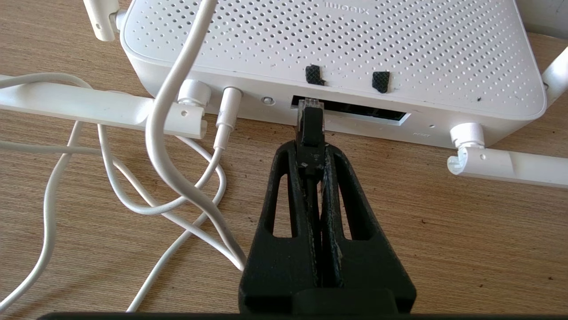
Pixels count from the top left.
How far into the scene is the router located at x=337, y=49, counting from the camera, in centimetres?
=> 12.9
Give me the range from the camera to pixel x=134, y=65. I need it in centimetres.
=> 12.3
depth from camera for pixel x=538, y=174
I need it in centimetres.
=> 12.6
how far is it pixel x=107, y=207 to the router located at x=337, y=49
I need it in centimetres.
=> 12.6
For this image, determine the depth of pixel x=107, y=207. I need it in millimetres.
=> 129
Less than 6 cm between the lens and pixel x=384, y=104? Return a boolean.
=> False
